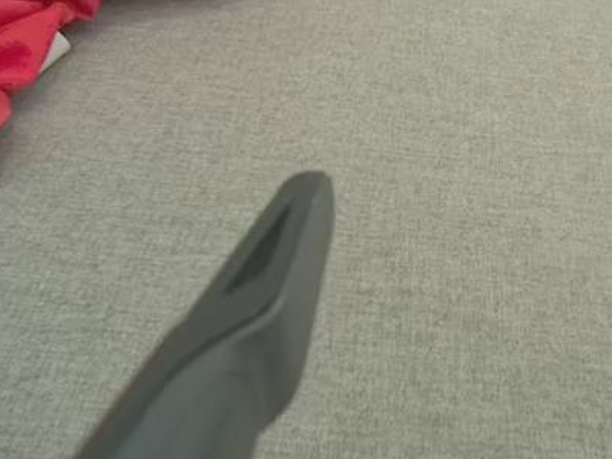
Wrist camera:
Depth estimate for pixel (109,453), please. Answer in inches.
2.8 inches
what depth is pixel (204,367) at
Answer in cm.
7.9 centimeters
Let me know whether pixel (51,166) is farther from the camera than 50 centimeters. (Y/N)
N
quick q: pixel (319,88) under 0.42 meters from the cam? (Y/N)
Y
